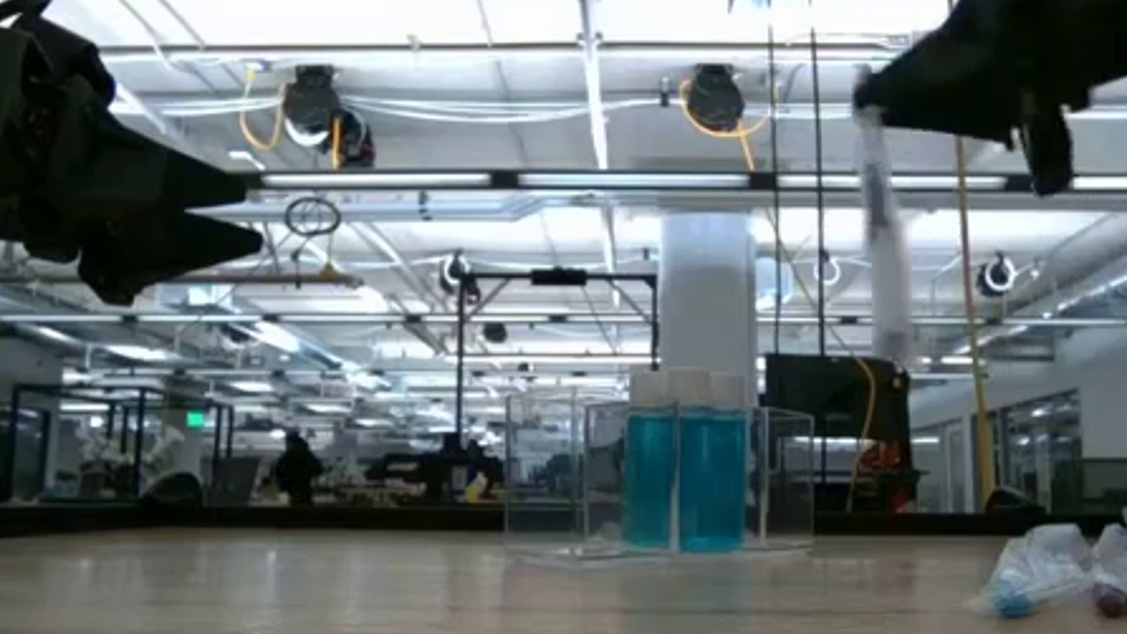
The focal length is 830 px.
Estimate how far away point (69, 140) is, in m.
0.353
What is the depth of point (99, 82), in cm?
43.4
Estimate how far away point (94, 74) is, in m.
0.427
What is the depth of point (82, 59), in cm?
41.2
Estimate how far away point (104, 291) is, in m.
0.458
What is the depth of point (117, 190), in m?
0.370
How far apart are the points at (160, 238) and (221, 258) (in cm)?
3.3
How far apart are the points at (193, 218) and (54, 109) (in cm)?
10.1
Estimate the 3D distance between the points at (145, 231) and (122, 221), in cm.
1.6
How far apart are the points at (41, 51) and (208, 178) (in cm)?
7.7
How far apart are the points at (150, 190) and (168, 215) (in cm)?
8.1
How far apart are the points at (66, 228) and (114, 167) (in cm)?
6.0
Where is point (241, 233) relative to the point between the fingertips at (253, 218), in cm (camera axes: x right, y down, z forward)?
-1.8, 0.3, 2.4
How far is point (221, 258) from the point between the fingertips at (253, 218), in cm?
3.8
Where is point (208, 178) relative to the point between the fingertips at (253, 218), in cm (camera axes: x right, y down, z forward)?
-0.5, -1.1, -3.8
